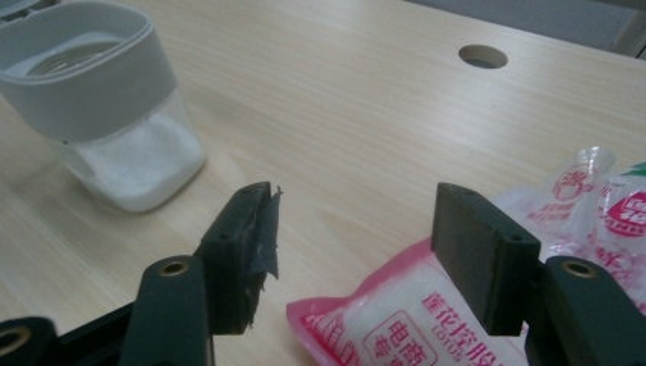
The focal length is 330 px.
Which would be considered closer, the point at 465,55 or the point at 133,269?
the point at 133,269

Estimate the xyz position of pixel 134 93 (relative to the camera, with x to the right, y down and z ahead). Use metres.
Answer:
(-0.097, -0.046, 0.171)

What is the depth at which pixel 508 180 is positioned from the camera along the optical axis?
0.235m

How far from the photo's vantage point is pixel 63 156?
0.194m

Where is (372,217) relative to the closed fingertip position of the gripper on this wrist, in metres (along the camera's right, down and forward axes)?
(0.024, 0.016, 0.104)

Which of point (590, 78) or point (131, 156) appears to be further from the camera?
point (590, 78)

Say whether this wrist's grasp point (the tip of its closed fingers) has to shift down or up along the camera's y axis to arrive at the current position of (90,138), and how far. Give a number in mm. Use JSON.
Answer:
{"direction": "up", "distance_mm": 30}

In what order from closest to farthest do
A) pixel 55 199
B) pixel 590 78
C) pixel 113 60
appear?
1. pixel 113 60
2. pixel 55 199
3. pixel 590 78

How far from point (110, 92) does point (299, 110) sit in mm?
156

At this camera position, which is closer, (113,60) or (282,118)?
(113,60)

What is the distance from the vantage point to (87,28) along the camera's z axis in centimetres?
19.8

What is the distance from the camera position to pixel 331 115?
0.938ft

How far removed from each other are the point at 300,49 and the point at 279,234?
23.3 cm

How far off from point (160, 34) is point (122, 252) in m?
0.297

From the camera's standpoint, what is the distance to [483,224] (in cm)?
7.6

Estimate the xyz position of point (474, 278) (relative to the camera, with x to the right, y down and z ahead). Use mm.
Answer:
(36, 23, 79)

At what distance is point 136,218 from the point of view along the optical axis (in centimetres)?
22.0

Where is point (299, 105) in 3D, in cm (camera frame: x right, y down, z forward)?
(-2.1, -6.9, 29.5)

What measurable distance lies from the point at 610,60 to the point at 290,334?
0.406 metres

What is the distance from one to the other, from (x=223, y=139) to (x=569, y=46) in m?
0.375

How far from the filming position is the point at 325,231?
0.690 feet

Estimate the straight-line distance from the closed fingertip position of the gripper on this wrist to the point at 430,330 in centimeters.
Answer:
6.1

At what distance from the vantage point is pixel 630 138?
262mm

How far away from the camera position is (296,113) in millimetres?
288

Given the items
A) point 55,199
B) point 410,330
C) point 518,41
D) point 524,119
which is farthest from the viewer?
point 518,41

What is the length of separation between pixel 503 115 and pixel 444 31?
15.6 cm

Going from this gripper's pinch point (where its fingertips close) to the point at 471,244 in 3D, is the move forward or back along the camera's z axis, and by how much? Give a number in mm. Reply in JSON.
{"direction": "back", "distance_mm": 32}
